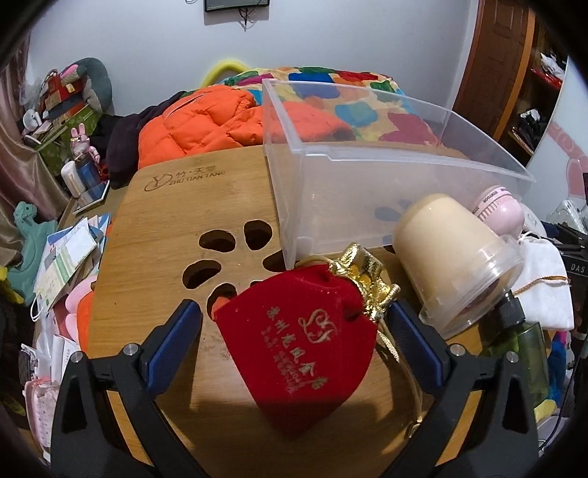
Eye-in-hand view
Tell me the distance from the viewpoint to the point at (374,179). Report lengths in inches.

3.8in

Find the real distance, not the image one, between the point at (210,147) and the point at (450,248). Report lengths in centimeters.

26.3cm

